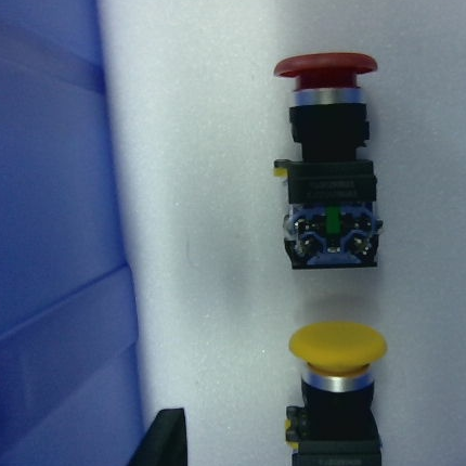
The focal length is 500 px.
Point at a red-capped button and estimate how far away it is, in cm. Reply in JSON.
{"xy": [332, 68], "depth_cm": 17.6}
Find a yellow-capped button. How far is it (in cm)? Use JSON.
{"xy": [337, 347], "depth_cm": 19.7}
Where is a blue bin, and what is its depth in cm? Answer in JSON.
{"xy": [46, 316], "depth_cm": 15.2}
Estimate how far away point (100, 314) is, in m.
0.186
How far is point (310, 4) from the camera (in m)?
0.203
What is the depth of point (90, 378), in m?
0.177
